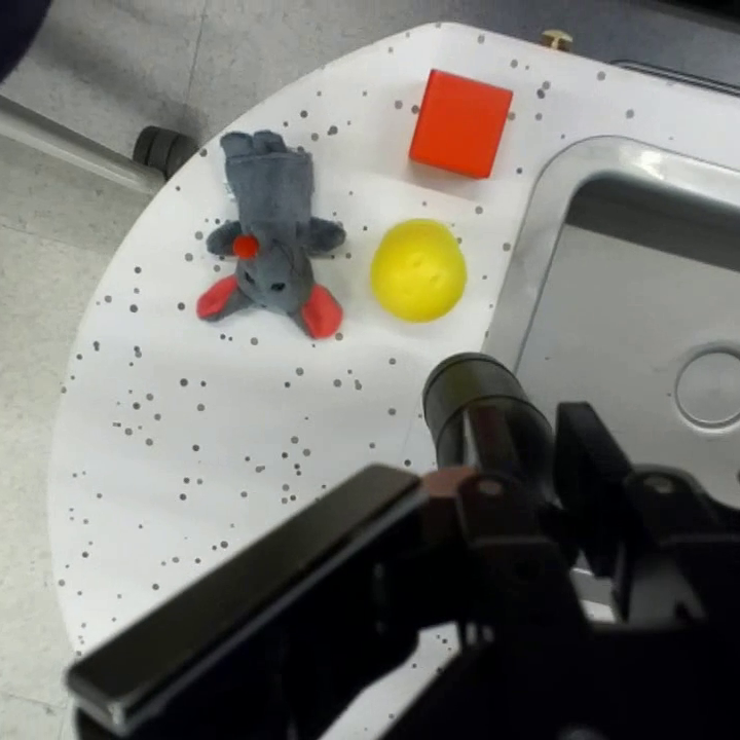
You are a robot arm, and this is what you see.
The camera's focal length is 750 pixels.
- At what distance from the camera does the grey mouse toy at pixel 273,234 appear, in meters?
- 0.250 m.
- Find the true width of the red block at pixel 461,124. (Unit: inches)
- 1.1 in.
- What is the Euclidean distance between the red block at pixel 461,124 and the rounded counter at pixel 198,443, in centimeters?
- 16.1 cm.
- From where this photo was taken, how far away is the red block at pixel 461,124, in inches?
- 9.9 in.
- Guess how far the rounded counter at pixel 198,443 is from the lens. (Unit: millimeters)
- 306 mm.
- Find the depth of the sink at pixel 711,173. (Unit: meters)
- 0.279 m.
